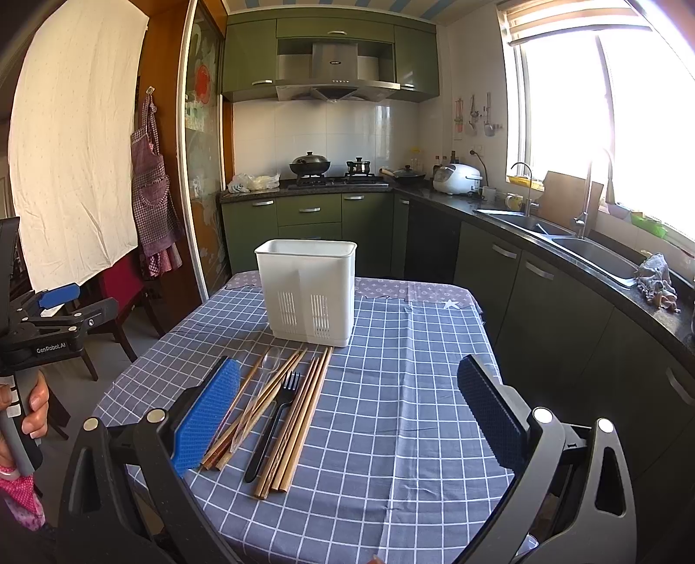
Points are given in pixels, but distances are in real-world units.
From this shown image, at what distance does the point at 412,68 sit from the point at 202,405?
2.435 m

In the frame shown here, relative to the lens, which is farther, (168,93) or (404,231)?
(404,231)

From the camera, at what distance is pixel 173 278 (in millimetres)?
1344

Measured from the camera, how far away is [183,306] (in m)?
1.429

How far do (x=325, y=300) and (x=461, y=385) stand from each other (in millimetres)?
287

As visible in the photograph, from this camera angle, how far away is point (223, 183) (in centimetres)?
182.3

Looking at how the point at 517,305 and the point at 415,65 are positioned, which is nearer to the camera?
the point at 517,305

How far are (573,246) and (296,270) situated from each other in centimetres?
106.9

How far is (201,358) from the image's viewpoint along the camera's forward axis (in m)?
0.387

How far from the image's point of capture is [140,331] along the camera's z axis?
154.2 cm

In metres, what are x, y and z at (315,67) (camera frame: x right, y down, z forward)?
(-0.237, -1.709, 1.553)

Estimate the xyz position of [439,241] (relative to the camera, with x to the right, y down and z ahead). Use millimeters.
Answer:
(497, -239, 1347)

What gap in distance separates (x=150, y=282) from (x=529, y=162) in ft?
8.375

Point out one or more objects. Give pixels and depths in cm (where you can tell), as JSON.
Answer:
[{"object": "clear plastic spoon", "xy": [261, 386]}, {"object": "white slotted utensil holder", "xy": [306, 291], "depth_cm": 37.9}, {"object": "black plastic fork", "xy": [273, 422], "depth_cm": 28.7}]

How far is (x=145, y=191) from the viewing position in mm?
1010

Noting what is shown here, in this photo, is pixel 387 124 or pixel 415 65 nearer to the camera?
pixel 415 65

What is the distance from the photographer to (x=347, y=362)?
39.2cm

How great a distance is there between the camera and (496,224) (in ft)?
2.926
